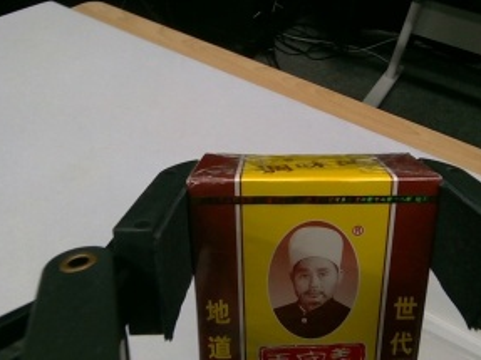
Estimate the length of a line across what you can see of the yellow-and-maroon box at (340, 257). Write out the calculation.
Real size ≈ 5.7 cm
Edges: (195, 257), (429, 257)
Size in pixels = 429 − 195 = 234 px
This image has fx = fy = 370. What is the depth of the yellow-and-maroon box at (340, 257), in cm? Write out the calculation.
Distance = focal length × real size / size in pixels = 370 × 5.7 / 234 = 9.0 cm
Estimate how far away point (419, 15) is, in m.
1.545
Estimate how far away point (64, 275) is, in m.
0.060
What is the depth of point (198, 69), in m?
0.447
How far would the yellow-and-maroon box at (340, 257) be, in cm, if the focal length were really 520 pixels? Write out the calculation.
Distance = focal length × real size / size in pixels = 520 × 5.7 / 234 = 12.7 cm
